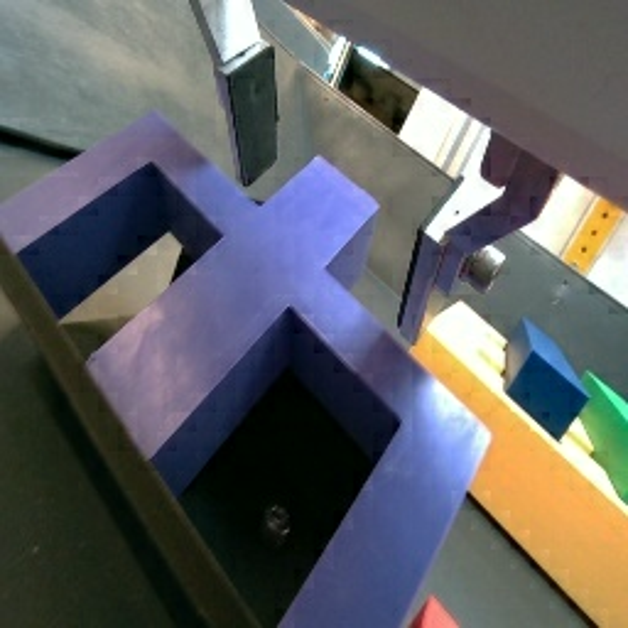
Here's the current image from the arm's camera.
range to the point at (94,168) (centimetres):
14.2
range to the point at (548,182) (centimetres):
8.2
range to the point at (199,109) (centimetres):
39.3
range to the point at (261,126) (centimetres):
15.6
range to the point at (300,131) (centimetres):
59.5
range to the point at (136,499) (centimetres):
8.2
